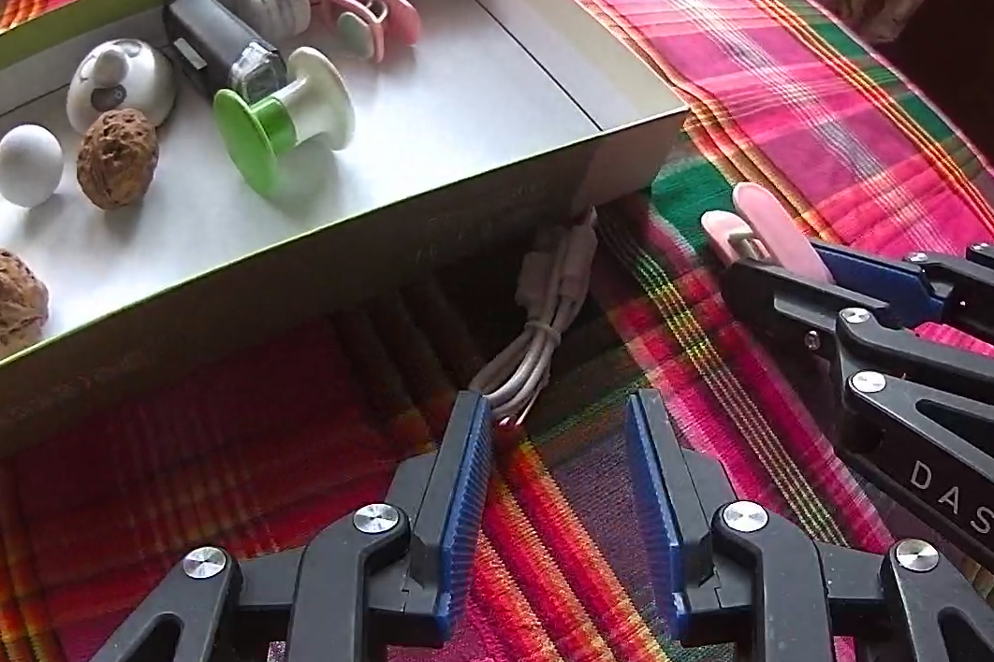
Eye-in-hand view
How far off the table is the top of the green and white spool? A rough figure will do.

Around 32 mm

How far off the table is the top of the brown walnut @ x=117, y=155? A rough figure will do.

Around 26 mm

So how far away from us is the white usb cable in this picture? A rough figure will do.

Around 150 mm

